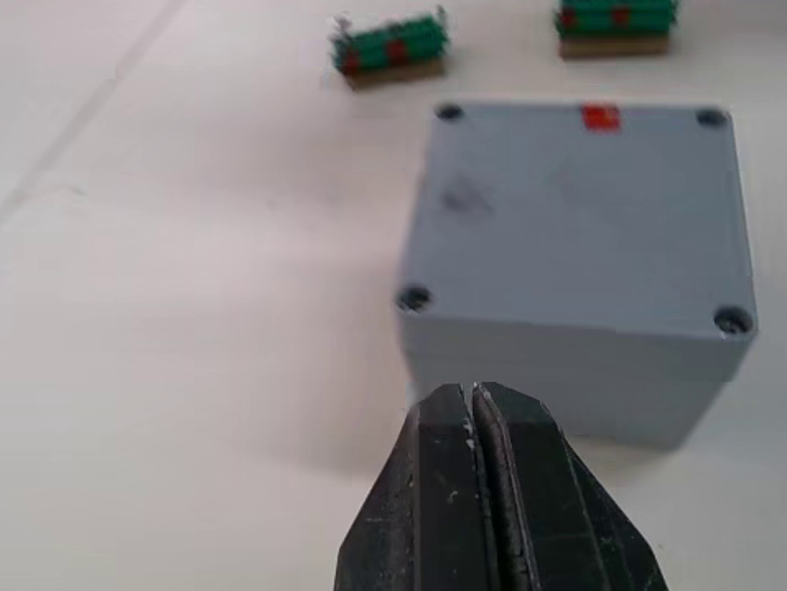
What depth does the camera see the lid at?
Around 140 mm.
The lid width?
Roughly 71 mm.
